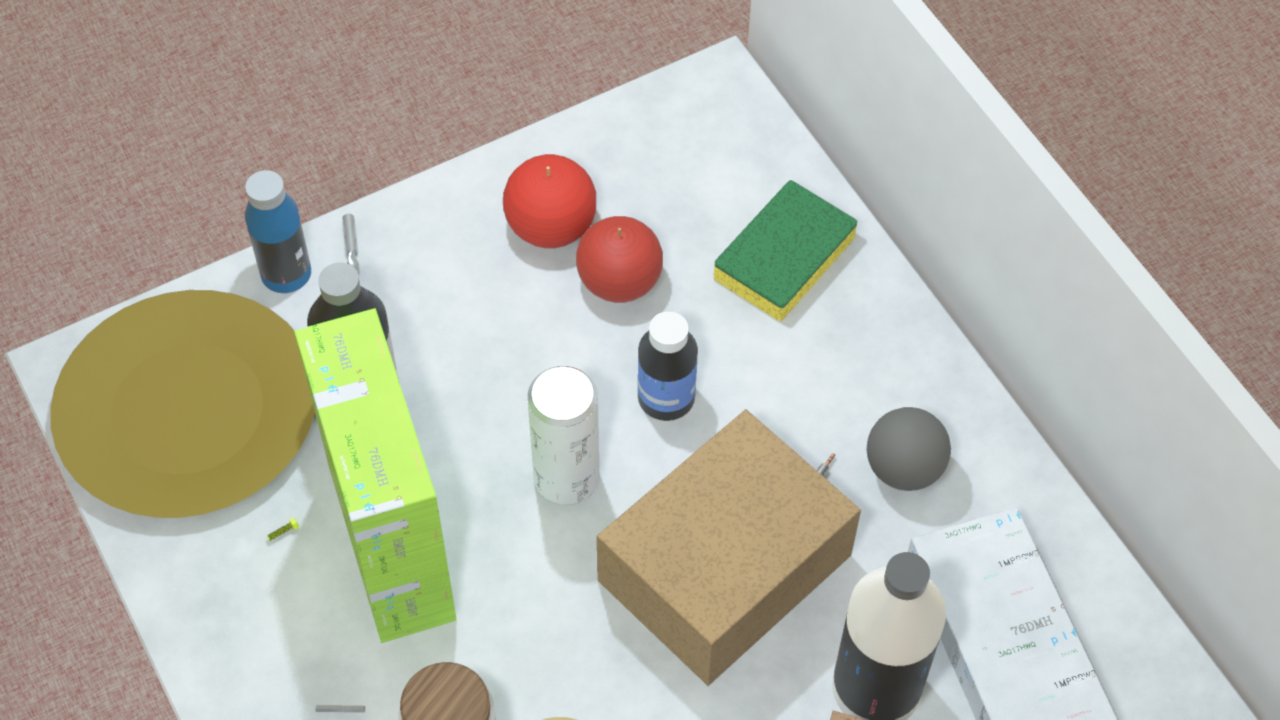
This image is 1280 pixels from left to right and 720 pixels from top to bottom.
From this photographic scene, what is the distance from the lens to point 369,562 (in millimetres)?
1454

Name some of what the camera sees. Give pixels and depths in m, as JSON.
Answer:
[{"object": "bottle", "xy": [889, 640], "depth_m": 1.415}, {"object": "ball", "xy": [908, 449], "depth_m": 1.593}]

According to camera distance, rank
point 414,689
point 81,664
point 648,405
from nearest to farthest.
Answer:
point 414,689, point 648,405, point 81,664

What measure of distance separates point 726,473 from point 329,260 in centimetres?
42.2

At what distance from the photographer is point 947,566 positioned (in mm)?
1568

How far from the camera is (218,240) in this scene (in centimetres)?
288.1

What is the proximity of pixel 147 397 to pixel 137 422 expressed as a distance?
24mm

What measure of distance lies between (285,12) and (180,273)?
488mm

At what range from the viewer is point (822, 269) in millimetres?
1740

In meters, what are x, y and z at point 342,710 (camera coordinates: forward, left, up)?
(1.538, 0.223, -0.263)

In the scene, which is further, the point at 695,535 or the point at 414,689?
the point at 695,535

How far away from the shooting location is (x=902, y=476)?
160.1 cm

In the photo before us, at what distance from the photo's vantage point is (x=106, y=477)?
1.630 m

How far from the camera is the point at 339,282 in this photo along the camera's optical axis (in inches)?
60.12

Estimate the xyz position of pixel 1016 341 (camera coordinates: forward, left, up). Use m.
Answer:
(1.689, -0.310, 0.015)

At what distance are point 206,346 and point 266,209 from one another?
0.454ft

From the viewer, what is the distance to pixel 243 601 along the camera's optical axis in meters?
1.589

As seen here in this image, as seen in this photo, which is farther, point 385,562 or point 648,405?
point 648,405
